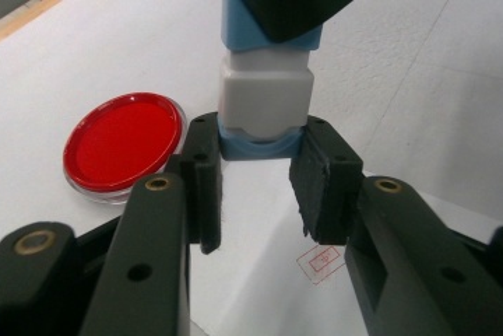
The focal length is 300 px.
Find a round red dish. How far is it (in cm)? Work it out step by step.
Location: (123, 140)
Edge pixels: (67, 176), (178, 108)
Size in pixels = √((178 - 67)² + (176 - 108)²) = 130 px
True size ≈ 7.6 cm
Distance = focal length × true size / size in pixels = 300 × 7.6 / 130 = 17.5 cm
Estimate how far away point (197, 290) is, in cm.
14.0
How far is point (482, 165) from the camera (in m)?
0.149
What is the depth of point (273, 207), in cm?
15.7
